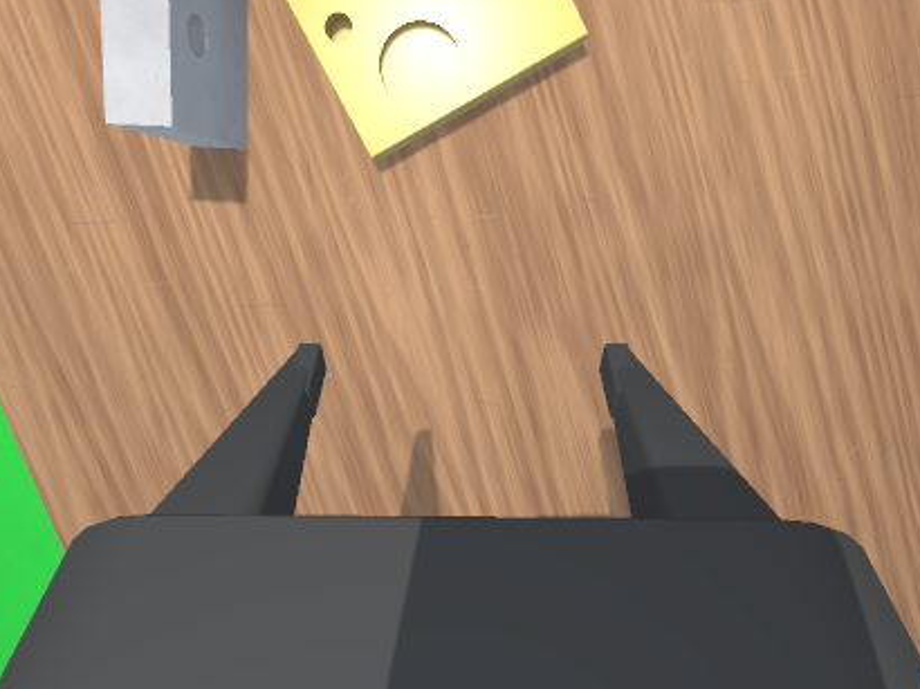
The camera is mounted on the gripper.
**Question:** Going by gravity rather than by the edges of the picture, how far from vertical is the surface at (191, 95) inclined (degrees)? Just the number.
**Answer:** 0

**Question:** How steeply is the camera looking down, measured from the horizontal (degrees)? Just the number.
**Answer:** 78

